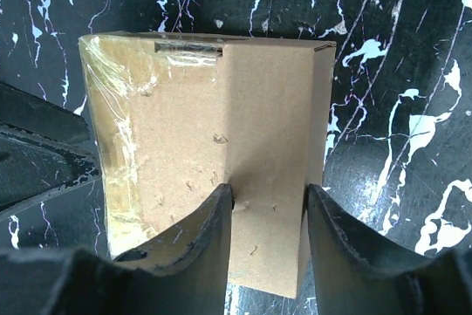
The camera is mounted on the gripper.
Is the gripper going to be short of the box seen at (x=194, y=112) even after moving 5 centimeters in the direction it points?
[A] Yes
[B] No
[B] No
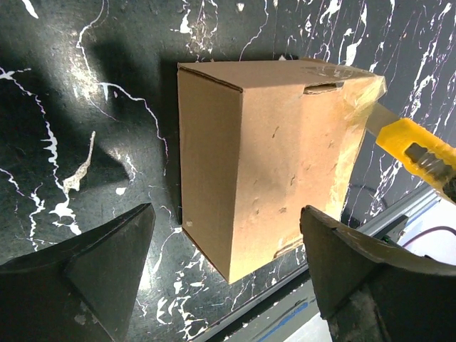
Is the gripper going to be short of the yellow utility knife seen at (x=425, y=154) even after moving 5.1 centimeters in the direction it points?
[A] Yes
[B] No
[B] No
